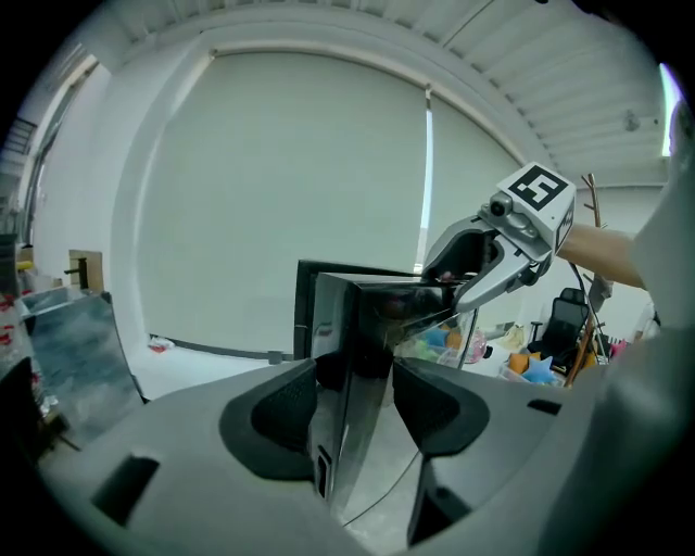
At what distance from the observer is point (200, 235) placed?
649 millimetres

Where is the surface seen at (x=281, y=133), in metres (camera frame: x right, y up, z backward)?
(-0.372, 0.767, -0.666)

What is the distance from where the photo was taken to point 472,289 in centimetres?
15.1

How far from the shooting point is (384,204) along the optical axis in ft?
2.897

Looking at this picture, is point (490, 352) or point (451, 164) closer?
point (451, 164)

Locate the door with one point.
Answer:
(353,325)

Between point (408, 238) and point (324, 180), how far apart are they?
0.584 meters

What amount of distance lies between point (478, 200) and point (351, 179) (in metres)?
1.056

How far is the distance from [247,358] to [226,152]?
116.9 centimetres

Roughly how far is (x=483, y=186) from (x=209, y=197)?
6.312ft

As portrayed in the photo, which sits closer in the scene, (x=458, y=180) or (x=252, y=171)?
(x=252, y=171)

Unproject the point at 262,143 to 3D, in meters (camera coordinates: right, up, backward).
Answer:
(-0.466, 0.695, -0.652)

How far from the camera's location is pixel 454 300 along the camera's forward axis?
0.505ft

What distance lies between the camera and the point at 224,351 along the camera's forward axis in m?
0.781

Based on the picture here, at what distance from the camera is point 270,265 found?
2.553ft

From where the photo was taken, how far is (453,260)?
7.90 inches

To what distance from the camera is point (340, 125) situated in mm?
737

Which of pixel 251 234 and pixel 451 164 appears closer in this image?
pixel 251 234
